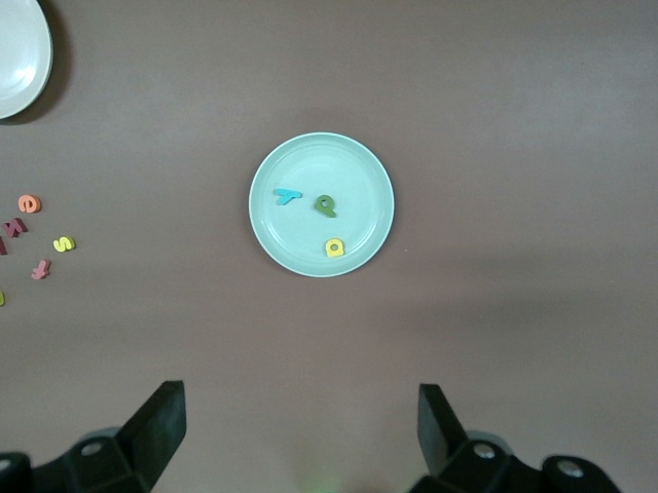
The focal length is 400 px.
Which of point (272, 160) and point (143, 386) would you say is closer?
point (272, 160)

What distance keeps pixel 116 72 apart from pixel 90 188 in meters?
0.165

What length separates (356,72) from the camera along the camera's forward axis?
531 mm

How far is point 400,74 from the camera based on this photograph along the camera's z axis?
531 mm

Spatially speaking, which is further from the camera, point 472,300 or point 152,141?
point 472,300

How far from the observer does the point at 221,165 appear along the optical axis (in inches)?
21.94

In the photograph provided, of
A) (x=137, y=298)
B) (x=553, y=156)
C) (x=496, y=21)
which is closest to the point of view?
(x=496, y=21)

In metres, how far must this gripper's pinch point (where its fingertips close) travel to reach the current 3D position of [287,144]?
0.417

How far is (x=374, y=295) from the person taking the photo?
59.6 cm

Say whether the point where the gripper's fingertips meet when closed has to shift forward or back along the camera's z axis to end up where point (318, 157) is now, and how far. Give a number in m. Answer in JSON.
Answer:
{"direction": "forward", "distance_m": 0.385}

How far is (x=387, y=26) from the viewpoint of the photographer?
1.703 feet

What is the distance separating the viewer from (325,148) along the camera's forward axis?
1.782 feet

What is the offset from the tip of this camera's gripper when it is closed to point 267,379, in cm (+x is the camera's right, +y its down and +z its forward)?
(-9.0, 14.8, 46.2)

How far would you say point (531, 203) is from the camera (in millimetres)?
567

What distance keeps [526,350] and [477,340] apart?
8.0 cm

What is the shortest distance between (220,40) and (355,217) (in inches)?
11.68

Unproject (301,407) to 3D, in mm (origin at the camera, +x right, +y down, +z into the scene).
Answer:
(-48, 255, 635)

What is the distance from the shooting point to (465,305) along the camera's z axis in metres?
0.599

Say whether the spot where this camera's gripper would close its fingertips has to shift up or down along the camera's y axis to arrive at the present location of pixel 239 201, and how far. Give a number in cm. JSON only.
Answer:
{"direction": "up", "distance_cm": 12.6}

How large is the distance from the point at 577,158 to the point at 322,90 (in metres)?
0.368

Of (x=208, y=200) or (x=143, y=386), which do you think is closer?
(x=208, y=200)

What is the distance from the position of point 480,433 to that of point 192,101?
665mm

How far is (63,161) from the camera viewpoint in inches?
21.92

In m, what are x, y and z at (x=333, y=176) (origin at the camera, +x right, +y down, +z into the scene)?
(0.003, -0.100, 0.555)

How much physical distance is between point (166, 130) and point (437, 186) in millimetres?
386

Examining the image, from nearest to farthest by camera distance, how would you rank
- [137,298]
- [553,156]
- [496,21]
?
[496,21] → [553,156] → [137,298]

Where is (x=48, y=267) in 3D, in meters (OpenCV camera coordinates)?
(-0.422, 0.029, 0.588)
